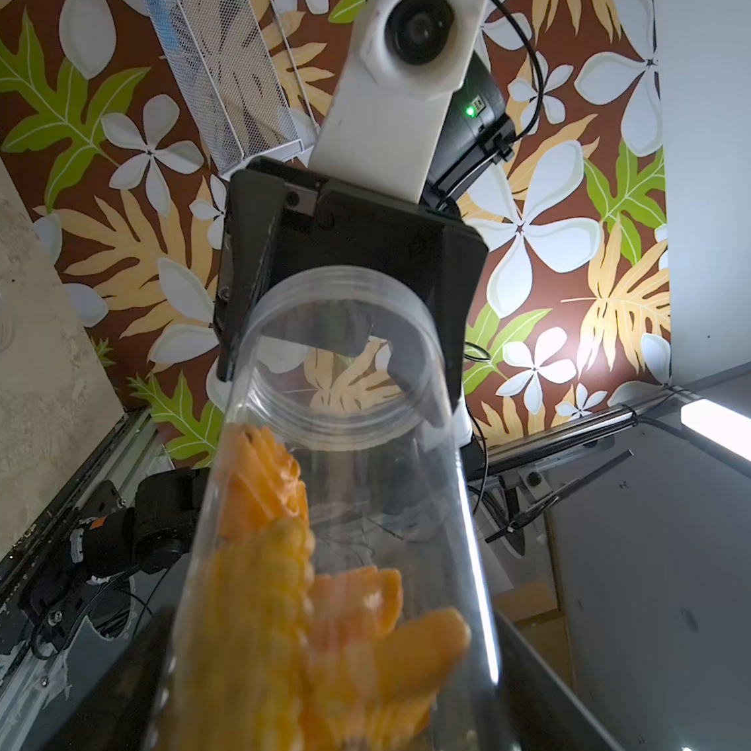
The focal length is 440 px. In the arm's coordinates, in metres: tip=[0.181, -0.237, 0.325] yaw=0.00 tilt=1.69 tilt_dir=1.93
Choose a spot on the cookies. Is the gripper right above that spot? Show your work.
Cookies: at (266, 612)
Where the gripper would land: left of the picture
Error right in the picture ≈ -0.022 m, ignoring height (the point only appears right of the landing spot because of the viewpoint)
Error up in the picture ≈ -0.026 m
Picture right, in the arm's axes = (cos(yaw), sin(yaw)) = (cos(0.00), sin(0.00)) = (1.000, 0.000)
Picture up, in the arm's axes = (-sin(yaw), cos(yaw)) = (0.000, 1.000)
Move = error right * picture right + error up * picture up = -0.022 * (1.000, 0.000) + (-0.026) * (0.000, 1.000) = (-0.022, -0.026) m
Goal = tip + move = (0.181, -0.237) + (-0.022, -0.026) = (0.159, -0.263) m
Distance to move = sqrt((-0.022)^2 + (-0.026)^2) = 0.034 m
Lined up (within 0.02 m)? 0.034 >= 0.02, so no
